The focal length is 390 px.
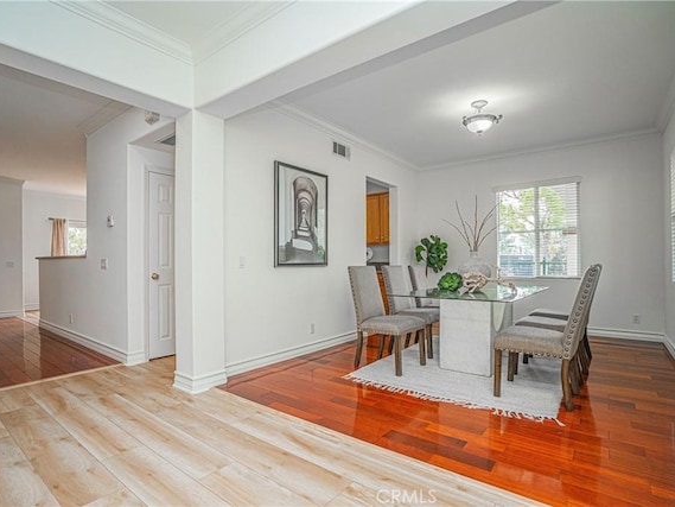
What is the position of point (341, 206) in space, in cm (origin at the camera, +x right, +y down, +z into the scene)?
(4, -60, 486)

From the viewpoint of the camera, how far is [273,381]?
130 inches

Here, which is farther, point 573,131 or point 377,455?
point 573,131

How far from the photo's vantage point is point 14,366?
3.81 metres

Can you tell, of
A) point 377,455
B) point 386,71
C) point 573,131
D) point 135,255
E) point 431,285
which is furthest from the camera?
point 431,285

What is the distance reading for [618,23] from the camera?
103 inches

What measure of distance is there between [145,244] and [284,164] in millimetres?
1668

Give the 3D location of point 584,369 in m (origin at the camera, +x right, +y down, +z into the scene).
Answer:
(2.20, 1.03, 3.46)

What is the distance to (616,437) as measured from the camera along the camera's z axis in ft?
7.39

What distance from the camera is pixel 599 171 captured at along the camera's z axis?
5172mm

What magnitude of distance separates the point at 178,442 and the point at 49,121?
4.22 m

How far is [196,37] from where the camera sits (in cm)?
283

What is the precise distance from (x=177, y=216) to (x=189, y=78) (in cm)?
110

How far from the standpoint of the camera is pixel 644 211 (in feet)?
16.1

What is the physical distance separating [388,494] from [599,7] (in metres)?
3.07

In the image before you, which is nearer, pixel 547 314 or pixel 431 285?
pixel 547 314

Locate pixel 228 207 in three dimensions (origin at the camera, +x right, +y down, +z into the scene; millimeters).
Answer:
(-991, -420, 3498)

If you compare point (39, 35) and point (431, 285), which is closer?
point (39, 35)

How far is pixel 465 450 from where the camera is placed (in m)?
2.10

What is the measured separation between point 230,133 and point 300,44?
145 centimetres

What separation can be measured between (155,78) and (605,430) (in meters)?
3.80

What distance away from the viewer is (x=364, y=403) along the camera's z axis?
2.79 m

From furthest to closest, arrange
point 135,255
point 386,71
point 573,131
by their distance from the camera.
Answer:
point 573,131, point 135,255, point 386,71
